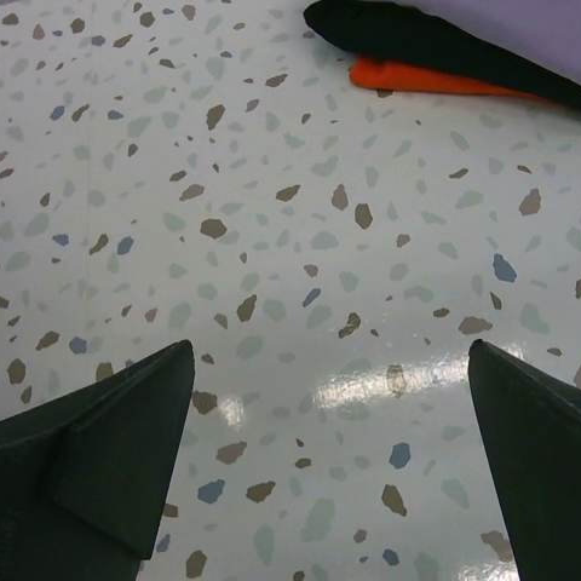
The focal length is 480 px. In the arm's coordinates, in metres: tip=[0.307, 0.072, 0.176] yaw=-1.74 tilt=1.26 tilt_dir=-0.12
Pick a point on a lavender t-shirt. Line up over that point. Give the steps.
Lavender t-shirt: pixel (570, 36)
Where the gripper would land: (375, 419)
Offset right in the picture ≈ 0.133 m
Offset up in the picture ≈ 0.213 m
Picture right, in the arm's axes = (cos(yaw), sin(yaw)) = (cos(-1.74), sin(-1.74)) = (-0.168, -0.986)
Picture up, in the arm's axes = (-sin(yaw), cos(yaw)) = (0.986, -0.168)
Move = offset right × picture right + offset up × picture up = 0.133 × (-0.168, -0.986) + 0.213 × (0.986, -0.168) = (0.188, -0.167) m
Goal = tip + move = (0.307, 0.072) + (0.188, -0.167) = (0.495, -0.095) m
Length of the move = √(0.188² + (-0.167)²) = 0.251 m
Lined up already (within 0.02 m)? 0.251 ≥ 0.02, so no
